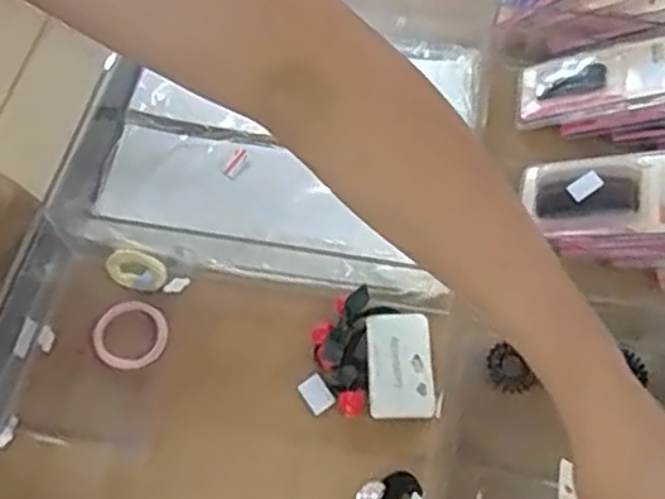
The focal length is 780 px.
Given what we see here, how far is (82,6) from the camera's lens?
0.946 feet

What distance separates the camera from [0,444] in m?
0.532

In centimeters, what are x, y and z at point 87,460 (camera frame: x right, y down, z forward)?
(-15.4, 13.0, 53.4)

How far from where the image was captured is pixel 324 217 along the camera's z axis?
0.588 meters

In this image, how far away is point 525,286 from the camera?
1.161 feet

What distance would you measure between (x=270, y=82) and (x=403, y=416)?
0.891 ft

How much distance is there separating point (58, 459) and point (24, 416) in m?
0.036

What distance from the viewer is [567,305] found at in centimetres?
35.2

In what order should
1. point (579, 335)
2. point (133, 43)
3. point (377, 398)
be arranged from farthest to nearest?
point (377, 398) → point (579, 335) → point (133, 43)

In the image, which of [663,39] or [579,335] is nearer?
[579,335]

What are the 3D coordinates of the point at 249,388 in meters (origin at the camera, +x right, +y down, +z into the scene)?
(-0.055, 0.091, 0.553)

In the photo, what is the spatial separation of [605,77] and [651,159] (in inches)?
3.45

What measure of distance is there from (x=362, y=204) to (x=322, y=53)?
8.0cm

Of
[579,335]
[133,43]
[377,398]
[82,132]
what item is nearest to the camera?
[133,43]

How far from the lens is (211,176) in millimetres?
606

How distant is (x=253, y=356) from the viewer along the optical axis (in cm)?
55.9

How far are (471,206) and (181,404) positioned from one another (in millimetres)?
283

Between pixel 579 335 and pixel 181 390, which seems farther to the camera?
pixel 181 390

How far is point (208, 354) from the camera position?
561mm

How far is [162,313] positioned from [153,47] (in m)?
0.284

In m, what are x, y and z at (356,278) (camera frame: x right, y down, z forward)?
(0.018, 0.019, 0.559)

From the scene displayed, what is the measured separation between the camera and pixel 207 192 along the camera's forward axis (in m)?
0.601
